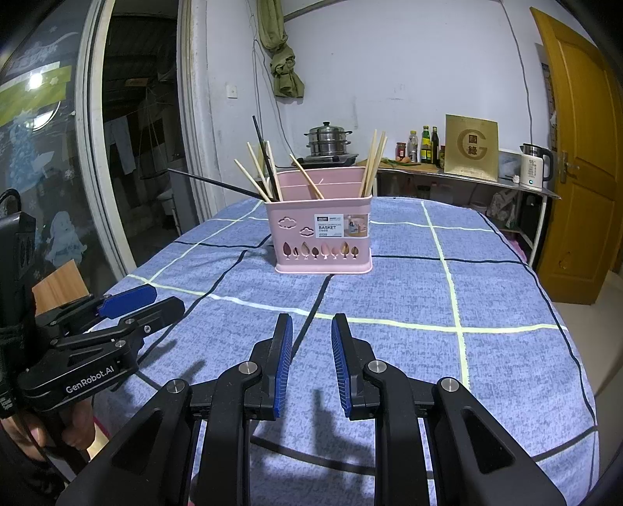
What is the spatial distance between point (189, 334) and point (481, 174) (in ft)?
4.30

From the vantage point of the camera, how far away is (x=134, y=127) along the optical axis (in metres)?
2.02

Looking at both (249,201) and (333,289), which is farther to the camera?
(249,201)

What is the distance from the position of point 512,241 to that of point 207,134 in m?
1.94

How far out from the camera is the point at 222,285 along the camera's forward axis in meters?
0.34

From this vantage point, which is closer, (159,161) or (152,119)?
(152,119)

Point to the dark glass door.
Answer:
[48,155]

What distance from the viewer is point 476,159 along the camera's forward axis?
0.89m

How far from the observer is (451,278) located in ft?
0.95

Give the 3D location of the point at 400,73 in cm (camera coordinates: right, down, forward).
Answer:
(60.4, -125.9, 115.0)

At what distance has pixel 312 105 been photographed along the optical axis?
4.968 ft

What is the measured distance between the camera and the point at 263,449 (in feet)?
0.45

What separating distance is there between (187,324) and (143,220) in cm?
354.5

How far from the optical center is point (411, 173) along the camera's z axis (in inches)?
41.71

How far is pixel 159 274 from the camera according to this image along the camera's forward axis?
1.288ft

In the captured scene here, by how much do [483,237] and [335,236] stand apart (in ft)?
1.07

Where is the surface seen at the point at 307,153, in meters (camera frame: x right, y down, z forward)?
(-0.015, -0.830, 1.718)

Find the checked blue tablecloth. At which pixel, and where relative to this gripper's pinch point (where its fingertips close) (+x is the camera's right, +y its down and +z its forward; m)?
(486, 292), offset (0.234, 0.005, 0.123)

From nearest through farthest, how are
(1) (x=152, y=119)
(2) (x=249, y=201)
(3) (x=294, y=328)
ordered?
(3) (x=294, y=328)
(2) (x=249, y=201)
(1) (x=152, y=119)
